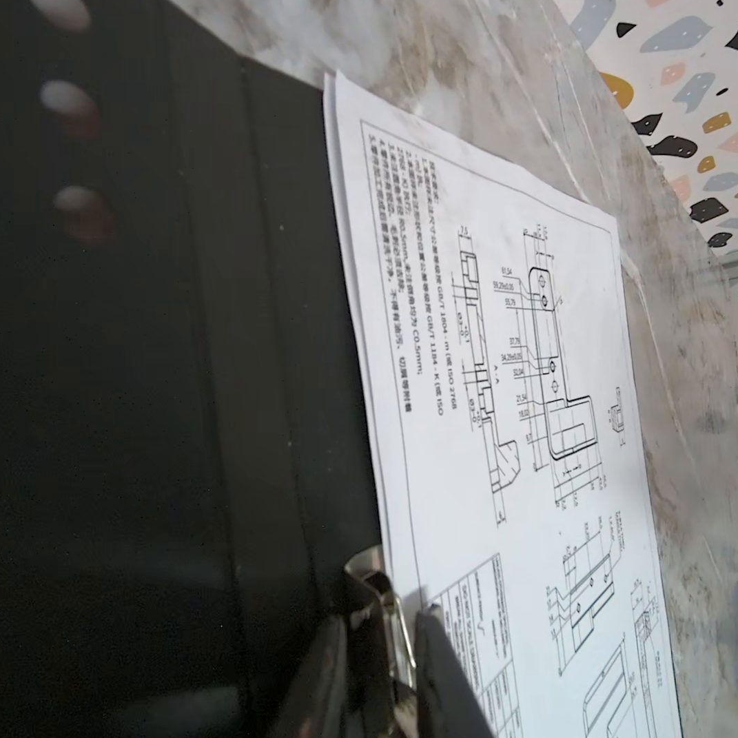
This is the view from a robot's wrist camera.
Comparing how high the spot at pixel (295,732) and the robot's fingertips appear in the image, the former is lower.
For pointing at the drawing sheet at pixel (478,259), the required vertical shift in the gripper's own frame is up.
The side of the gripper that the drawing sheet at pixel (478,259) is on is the right.
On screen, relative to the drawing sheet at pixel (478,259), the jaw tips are lower.
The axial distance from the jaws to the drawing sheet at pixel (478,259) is 9.4 cm.
